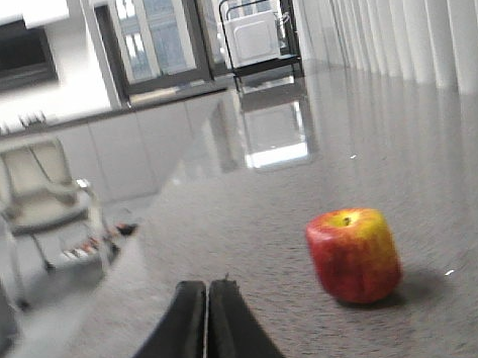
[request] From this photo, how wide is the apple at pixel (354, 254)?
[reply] Maybe 5.8cm.
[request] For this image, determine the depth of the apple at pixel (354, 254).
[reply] Somewhere near 36.0cm.
